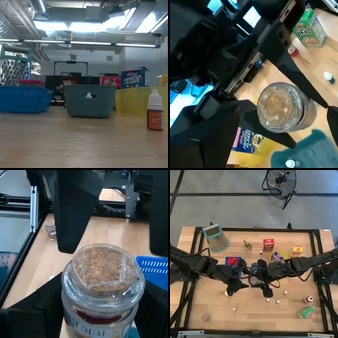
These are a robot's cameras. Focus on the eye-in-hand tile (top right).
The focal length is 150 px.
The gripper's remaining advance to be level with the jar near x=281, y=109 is 0.006 m.
